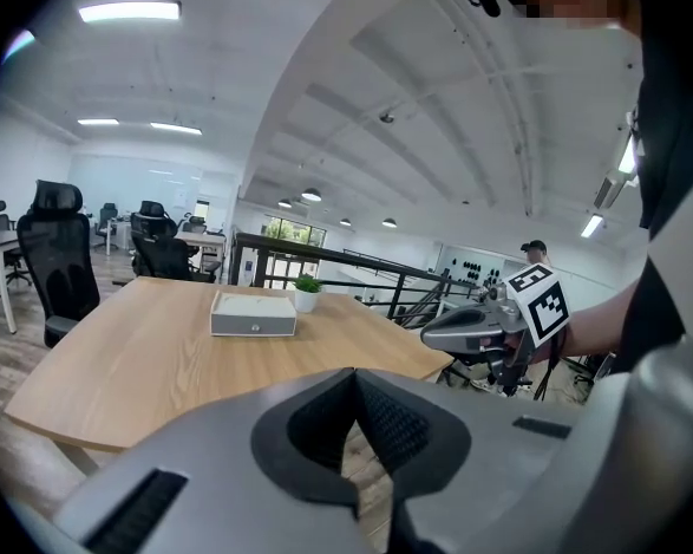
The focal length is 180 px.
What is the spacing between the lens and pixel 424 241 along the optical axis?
6.771 m

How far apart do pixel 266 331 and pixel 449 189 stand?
6.141 meters

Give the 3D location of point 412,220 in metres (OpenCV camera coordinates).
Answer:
(2.583, -2.249, 6.594)

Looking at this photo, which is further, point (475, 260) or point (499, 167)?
point (475, 260)

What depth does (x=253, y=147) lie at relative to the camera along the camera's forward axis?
216.0cm

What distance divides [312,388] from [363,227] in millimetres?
7114

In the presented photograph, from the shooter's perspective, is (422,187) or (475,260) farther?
(475,260)

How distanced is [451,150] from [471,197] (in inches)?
88.49

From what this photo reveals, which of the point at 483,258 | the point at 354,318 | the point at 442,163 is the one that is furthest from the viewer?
the point at 483,258

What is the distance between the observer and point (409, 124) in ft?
9.312

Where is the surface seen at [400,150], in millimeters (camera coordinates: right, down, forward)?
(1302, -3123, 3766)

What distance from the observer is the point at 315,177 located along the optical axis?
5.665 m

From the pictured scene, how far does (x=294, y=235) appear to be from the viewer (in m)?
6.271

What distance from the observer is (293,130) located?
3.571 meters

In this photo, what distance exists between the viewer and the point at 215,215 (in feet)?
14.088

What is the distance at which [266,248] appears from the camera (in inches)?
41.53

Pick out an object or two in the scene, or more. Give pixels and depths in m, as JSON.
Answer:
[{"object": "box", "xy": [252, 314], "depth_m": 0.477}]

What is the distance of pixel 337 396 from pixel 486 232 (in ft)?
23.740
